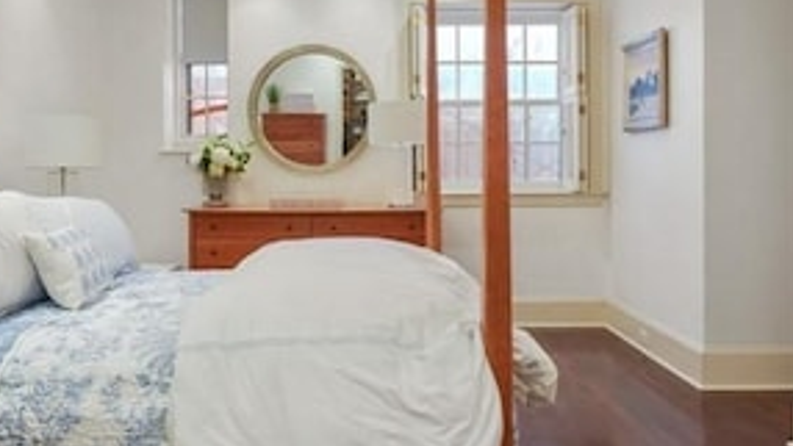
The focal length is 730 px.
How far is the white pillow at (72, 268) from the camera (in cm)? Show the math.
Opposite edges: (28, 234), (90, 303)
Actual size: about 29.9 cm
Size in pixels = sqrt((90 - 28)^2 + (303 - 234)^2) = 93 px
Depth = focal length * actual size / size in pixels = 730 * 29.9 / 93 = 234.7 cm
